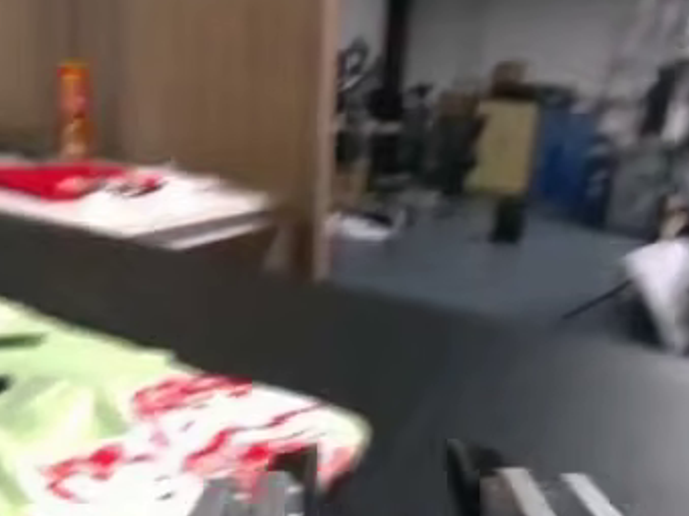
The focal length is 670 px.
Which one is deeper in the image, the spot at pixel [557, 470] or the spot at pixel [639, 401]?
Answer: the spot at pixel [639, 401]
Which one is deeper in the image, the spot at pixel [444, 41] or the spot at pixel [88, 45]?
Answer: the spot at pixel [444, 41]
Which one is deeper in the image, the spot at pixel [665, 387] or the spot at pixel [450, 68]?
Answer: the spot at pixel [450, 68]
